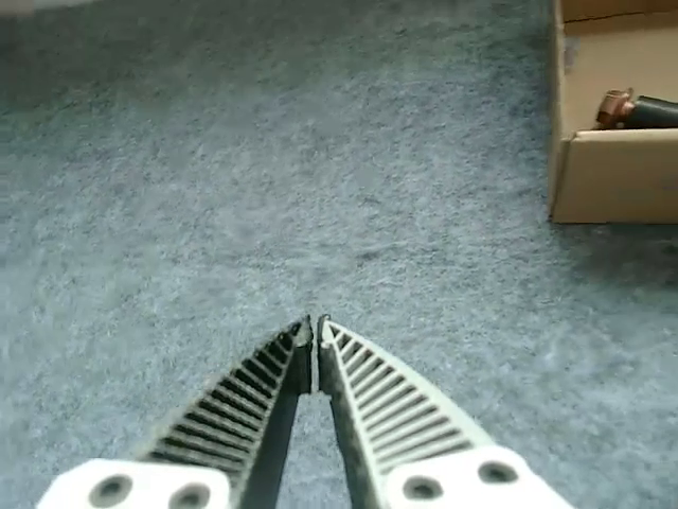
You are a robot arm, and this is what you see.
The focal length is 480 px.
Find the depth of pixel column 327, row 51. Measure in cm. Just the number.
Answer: 32.8
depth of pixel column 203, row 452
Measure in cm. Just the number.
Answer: 8.4
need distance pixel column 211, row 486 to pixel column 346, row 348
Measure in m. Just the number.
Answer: 0.049
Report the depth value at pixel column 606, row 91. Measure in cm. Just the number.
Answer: 24.1
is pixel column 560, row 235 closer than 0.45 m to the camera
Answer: Yes.
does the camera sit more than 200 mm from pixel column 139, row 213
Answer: Yes.
